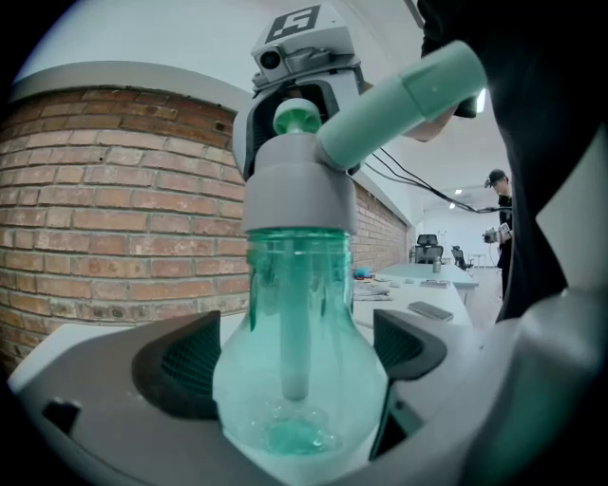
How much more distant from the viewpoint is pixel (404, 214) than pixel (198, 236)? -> 49.4 inches
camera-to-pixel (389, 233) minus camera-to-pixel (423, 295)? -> 40.8 inches
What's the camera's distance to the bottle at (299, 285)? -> 2.3 inches
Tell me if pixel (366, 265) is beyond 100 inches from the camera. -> no
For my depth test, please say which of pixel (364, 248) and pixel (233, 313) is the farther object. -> pixel (364, 248)
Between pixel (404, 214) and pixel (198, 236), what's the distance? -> 81.6 inches
